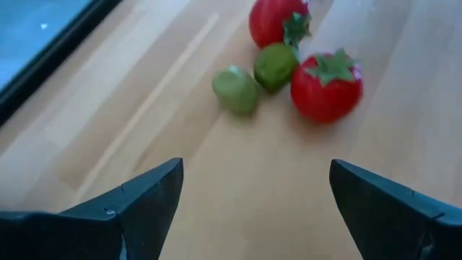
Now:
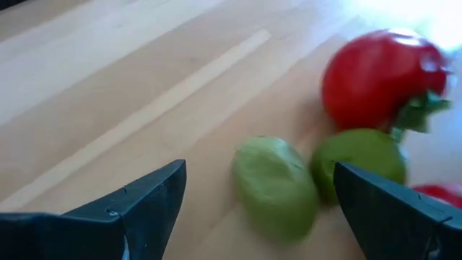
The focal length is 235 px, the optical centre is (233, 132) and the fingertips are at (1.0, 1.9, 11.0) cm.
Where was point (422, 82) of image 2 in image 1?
[290, 8]
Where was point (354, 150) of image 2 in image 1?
[268, 56]
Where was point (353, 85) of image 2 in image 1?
[261, 22]
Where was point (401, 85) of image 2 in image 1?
[281, 13]
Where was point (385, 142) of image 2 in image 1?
[283, 47]
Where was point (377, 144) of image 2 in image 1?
[279, 50]
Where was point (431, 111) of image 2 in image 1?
[300, 21]
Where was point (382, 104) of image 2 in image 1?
[276, 27]
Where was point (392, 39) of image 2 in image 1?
out of view
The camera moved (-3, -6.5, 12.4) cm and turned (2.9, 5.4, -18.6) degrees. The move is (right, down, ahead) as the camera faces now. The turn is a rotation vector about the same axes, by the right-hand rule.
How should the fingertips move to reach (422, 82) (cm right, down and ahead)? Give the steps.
In image 1: (290, 8)
Lens distortion: small
Corrected for the turn = (290, 8) rotated by (-2.9, -5.4, 18.6) degrees = (299, 45)
Parallax in x = 299 - 422 = -123 px
Pixels from centre = 299 - 233 = 66 px
Depth = (focal length * move right - pixels from centre * move ahead) / parallax = (235 * (-3) - 66 * 12.4) / (-123) = (-705 - 818.4) / (-123) = -1523.4 / (-123) = 12.4 cm
Right of the camera ~ 10.2 cm
Down from the camera ~ -2.7 cm
From the fingertips = (right, down, depth) - fingertips = (10.2, -2.7, 12.4) - (1.0, 1.9, 11.0) = (9.2, -4.6, 1.4) cm
Between the fingers? no
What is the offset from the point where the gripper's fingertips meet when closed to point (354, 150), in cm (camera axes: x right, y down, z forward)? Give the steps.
In image 1: (268, 56)
Lens distortion: small
Corrected for the turn = (268, 56) rotated by (-2.9, -5.4, 18.6) degrees = (265, 81)
Parallax in x = 265 - 354 = -89 px
Pixels from centre = 265 - 233 = 32 px
Depth = (focal length * move right - pixels from centre * move ahead) / parallax = (235 * (-3) - 32 * 12.4) / (-89) = (-705 - 396.8) / (-89) = -1101.8 / (-89) = 12.4 cm
Right of the camera = (x - centre x) * depth / focal length = (354 - 233) * 12.4 / 235 = 6.4 cm
Down from the camera = (y - centre y) * depth / focal length = (150 - 132) * 12.4 / 235 = 0.9 cm
From the fingertips = (right, down, depth) - fingertips = (6.4, 0.9, 12.4) - (1.0, 1.9, 11.0) = (5.4, -1.0, 1.4) cm
Between the fingers? no
